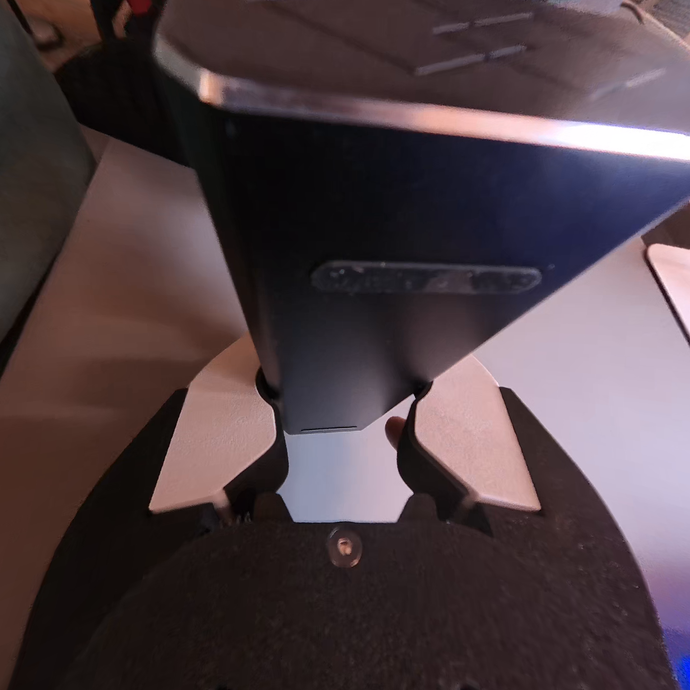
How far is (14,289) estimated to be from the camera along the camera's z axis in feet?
0.536

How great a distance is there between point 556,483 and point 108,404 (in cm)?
20.5

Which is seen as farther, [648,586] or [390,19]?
[648,586]

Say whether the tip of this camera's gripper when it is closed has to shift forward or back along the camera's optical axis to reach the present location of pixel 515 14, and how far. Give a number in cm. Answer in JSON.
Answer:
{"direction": "back", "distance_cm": 10.6}

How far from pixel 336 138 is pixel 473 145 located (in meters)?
0.014

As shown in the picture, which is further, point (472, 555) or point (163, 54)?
point (472, 555)

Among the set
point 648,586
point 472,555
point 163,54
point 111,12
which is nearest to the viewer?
point 163,54

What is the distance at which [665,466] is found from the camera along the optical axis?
0.222 meters

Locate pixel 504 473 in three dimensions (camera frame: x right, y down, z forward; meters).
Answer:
(0.036, 0.029, 0.065)

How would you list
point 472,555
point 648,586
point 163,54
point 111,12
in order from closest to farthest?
point 163,54 → point 472,555 → point 648,586 → point 111,12

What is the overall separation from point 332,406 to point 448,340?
50 mm

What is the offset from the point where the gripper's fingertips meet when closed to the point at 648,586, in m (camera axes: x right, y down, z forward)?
(0.193, 0.161, 0.039)

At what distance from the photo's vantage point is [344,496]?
0.169 meters

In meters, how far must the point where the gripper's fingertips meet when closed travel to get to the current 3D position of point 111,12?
1.225

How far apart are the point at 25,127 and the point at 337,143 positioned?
262 millimetres

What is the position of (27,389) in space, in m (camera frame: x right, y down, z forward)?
(-0.173, 0.024, 0.157)

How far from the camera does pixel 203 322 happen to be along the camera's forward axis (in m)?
0.193

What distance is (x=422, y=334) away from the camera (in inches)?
2.43

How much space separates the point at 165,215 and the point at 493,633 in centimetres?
27.7

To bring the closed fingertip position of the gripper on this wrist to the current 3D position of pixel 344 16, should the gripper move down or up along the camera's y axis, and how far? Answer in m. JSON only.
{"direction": "up", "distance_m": 0.026}

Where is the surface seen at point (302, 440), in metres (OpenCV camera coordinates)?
(-0.026, 0.058, 0.176)

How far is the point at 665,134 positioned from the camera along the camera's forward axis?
0.099ft

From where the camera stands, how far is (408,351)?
6.9 centimetres

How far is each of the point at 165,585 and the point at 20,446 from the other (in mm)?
171

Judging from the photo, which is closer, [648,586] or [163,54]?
[163,54]

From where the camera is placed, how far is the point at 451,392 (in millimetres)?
88

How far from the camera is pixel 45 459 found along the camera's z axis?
0.147 m
